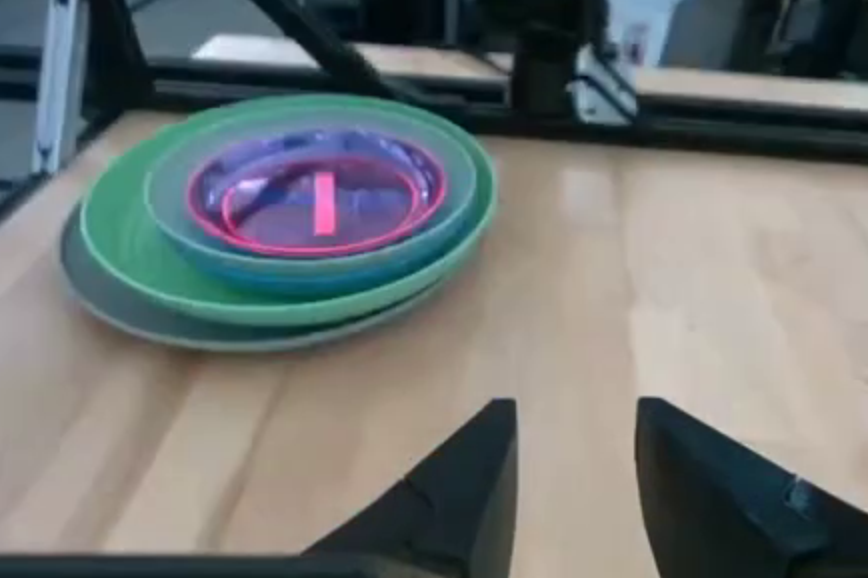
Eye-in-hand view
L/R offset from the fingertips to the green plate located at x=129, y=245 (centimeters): left by 23
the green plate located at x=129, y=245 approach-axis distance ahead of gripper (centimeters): 27
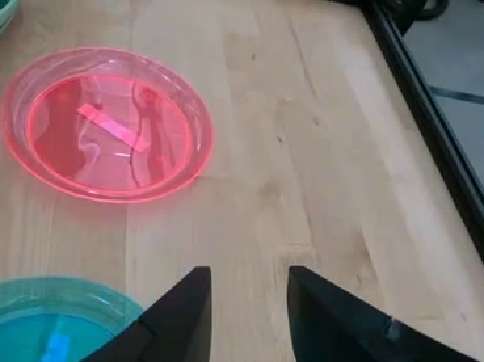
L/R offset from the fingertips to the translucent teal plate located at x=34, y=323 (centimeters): left by 11
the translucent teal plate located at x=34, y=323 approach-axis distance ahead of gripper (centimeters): 10
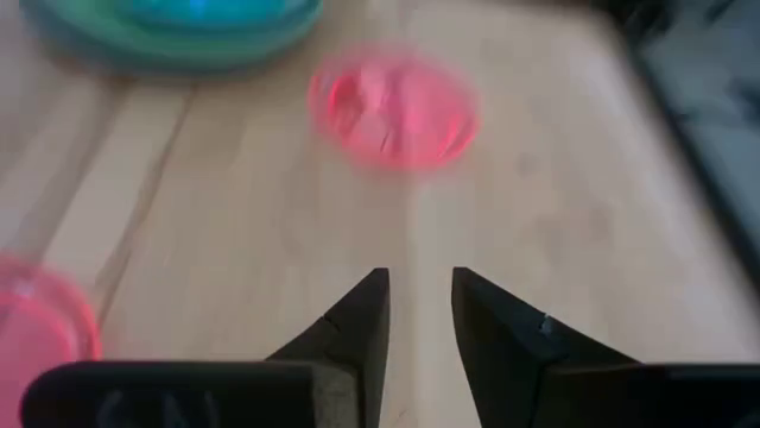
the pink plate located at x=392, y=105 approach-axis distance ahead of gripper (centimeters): 29
